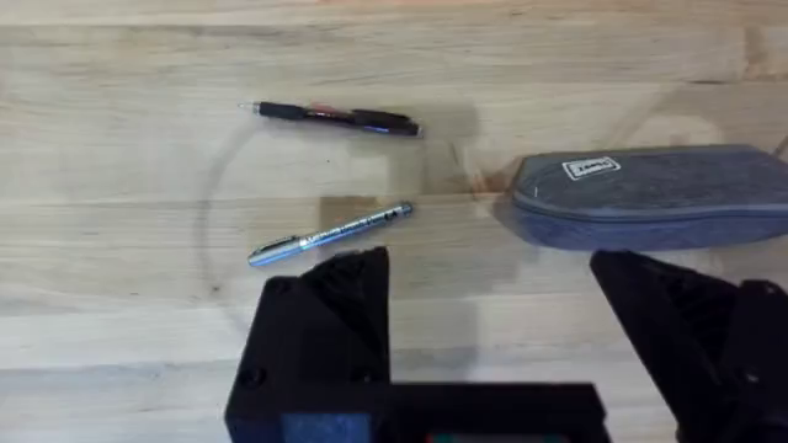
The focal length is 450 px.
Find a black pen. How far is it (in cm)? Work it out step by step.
Location: (335, 117)
Opposite edges: (252, 106), (419, 126)
Span in pixels = sqrt((419 - 252)^2 + (126 - 106)^2) = 168 px
True span ≈ 13.5 cm
Depth = focal length * true span / span in pixels = 450 * 13.5 / 168 = 36.2 cm
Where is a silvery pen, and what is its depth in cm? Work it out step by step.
Location: (330, 234)
Opposite edges: (247, 259), (412, 205)
Span in pixels = sqrt((412 - 247)^2 + (259 - 205)^2) = 174 px
True span ≈ 14.5 cm
Depth = focal length * true span / span in pixels = 450 * 14.5 / 174 = 37.5 cm
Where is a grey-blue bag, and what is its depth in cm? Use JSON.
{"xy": [653, 198], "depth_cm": 30.0}
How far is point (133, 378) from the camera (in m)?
0.386
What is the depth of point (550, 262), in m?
0.396
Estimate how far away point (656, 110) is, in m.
0.384
